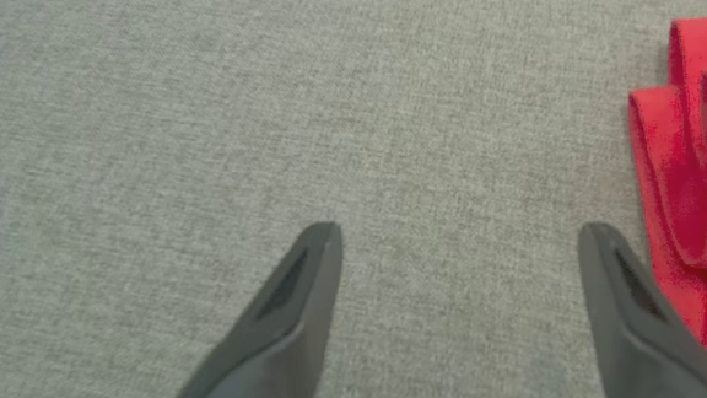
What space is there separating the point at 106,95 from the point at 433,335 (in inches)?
4.57

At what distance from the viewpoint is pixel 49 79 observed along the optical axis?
186 millimetres

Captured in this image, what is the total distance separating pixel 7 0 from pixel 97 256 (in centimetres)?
11.4

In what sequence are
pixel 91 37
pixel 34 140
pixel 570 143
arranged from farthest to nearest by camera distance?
pixel 91 37 → pixel 34 140 → pixel 570 143

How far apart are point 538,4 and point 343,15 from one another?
0.204 feet

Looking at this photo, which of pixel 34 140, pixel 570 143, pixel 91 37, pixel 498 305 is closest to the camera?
pixel 498 305

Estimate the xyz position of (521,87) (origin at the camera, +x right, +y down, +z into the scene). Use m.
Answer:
(0.048, -0.032, 0.165)

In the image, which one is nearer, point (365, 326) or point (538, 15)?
point (365, 326)

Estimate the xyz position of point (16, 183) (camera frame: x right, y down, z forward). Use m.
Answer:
(-0.085, -0.004, 0.165)

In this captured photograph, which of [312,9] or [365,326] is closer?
[365,326]

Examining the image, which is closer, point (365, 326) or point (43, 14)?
point (365, 326)

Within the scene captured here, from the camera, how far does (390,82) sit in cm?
17.1

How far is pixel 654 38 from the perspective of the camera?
0.564ft

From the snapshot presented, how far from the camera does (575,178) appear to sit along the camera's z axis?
146mm

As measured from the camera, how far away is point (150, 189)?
6.26 inches

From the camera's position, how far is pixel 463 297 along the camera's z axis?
13.3 centimetres

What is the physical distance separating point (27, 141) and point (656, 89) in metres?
0.168

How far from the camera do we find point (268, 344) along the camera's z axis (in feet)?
0.267

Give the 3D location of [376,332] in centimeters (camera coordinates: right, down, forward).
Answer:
(0.6, 2.9, 13.2)

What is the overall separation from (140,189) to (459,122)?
8.4cm

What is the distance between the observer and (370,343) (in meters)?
0.131

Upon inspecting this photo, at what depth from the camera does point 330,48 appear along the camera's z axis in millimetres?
181

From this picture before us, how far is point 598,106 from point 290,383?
118 mm
